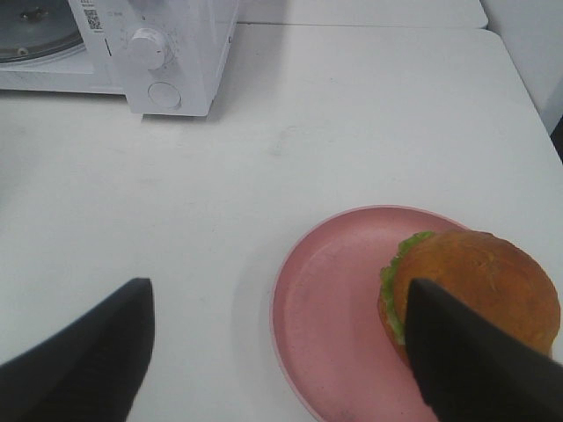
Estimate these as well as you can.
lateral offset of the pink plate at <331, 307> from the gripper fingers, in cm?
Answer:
5 cm to the right
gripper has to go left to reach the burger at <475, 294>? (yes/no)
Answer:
no
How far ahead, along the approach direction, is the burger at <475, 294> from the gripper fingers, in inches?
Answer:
5 in
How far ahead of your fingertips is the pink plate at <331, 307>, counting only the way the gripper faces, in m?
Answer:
0.21 m
